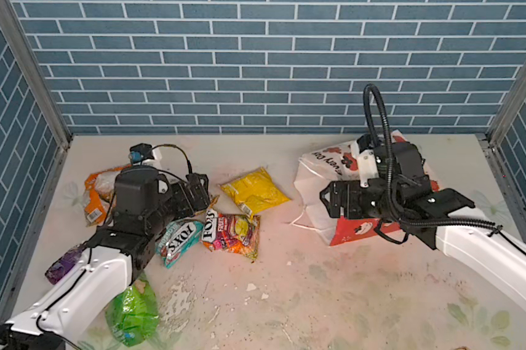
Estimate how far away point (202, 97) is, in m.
1.191
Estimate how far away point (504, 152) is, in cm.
126.6
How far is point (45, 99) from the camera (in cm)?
116.5
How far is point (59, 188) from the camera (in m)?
1.145
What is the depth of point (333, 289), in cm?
95.8
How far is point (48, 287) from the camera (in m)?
0.941
